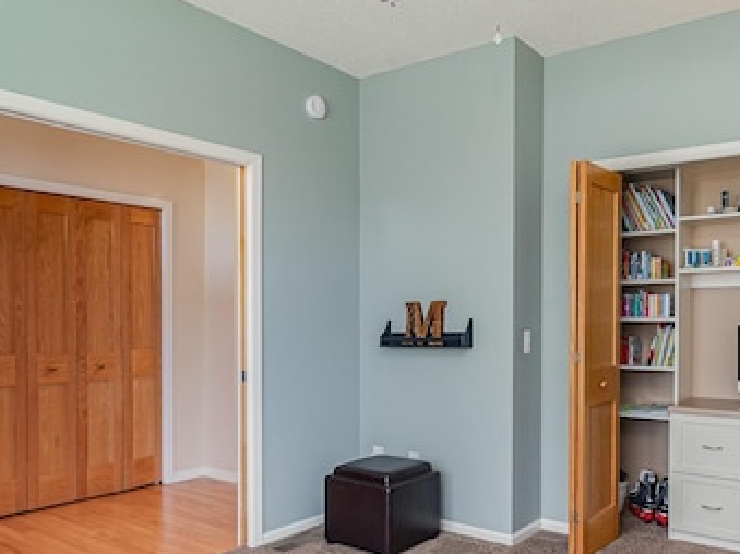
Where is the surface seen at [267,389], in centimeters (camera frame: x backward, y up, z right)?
(-375, -64, -56)

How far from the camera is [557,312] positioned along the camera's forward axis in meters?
3.88

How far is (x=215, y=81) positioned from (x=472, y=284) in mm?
1739

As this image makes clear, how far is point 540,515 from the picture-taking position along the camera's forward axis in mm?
3828

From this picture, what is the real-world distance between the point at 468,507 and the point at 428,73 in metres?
2.57

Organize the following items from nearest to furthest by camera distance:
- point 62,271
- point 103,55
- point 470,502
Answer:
point 103,55
point 470,502
point 62,271

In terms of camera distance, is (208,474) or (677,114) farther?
(208,474)

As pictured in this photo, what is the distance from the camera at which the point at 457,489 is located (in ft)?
12.4

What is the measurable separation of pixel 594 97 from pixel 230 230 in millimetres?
2849

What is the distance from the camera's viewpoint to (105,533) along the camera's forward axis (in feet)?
13.0

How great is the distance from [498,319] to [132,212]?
9.46ft

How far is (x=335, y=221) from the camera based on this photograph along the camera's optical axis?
13.9ft

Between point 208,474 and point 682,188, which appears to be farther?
point 208,474

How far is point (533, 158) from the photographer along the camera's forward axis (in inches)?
154

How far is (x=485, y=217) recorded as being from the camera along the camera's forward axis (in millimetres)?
3781

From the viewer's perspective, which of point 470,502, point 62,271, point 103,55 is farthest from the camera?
point 62,271

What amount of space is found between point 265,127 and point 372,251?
1.01 meters

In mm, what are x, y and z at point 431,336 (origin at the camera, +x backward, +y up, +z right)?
(-3859, -357, 366)

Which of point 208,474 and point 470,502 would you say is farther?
point 208,474

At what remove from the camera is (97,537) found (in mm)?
3883

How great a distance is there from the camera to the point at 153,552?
3.59 m

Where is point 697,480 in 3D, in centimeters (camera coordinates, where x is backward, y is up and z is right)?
(-343, -111, 179)

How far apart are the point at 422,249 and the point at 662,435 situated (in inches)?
75.6
